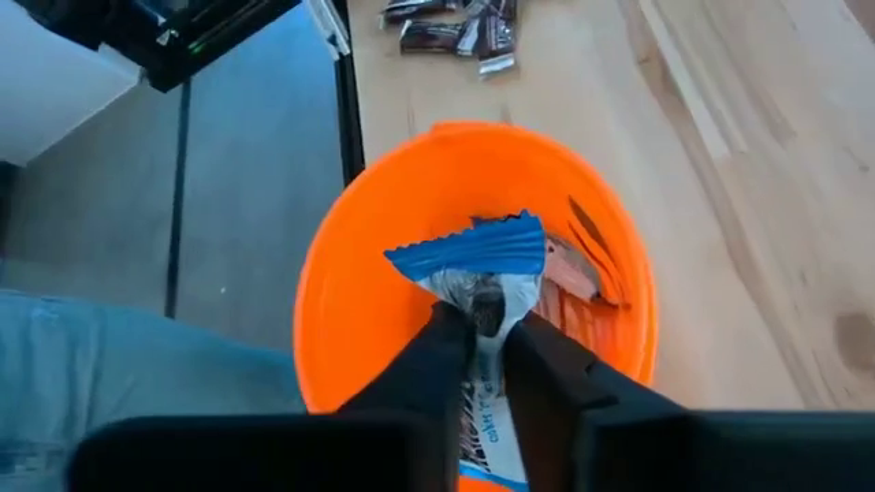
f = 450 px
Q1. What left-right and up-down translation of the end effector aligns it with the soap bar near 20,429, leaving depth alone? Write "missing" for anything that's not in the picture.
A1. missing

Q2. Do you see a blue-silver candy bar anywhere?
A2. yes

